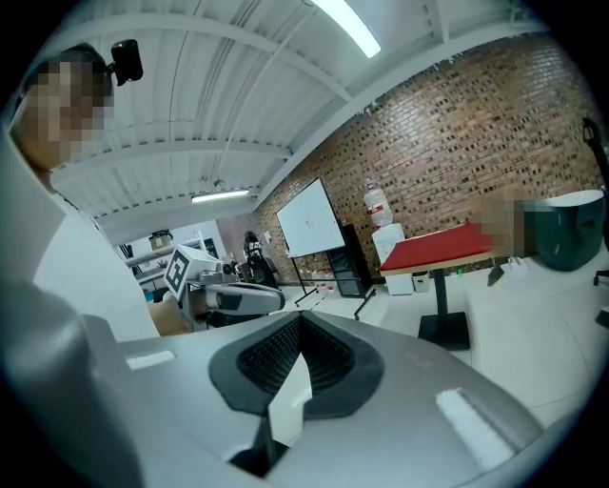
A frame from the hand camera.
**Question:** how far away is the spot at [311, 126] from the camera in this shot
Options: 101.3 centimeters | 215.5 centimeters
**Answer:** 215.5 centimeters

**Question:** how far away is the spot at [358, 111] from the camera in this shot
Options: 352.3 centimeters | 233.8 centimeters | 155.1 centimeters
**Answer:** 155.1 centimeters

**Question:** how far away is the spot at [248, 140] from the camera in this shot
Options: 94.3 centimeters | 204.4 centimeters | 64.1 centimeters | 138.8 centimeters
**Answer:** 204.4 centimeters

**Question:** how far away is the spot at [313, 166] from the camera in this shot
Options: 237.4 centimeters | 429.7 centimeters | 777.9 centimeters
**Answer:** 237.4 centimeters

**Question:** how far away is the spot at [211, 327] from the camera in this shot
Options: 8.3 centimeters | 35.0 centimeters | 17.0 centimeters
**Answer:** 17.0 centimeters

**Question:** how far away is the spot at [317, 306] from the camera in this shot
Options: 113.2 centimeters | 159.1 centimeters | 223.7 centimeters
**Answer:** 223.7 centimeters

